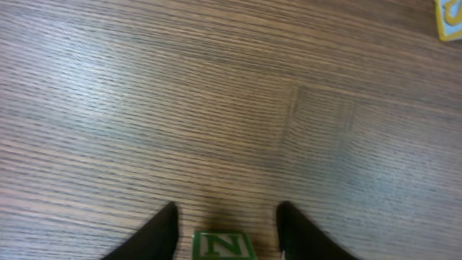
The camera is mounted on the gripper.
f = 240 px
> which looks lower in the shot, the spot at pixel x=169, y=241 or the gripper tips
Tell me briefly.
In the shot, the spot at pixel x=169, y=241 appears lower than the gripper tips.
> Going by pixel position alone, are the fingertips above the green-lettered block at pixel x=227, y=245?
Yes.
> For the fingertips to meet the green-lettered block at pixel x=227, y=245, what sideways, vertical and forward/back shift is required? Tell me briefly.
It needs 1 millimeter left, 27 millimeters down and 6 millimeters forward.
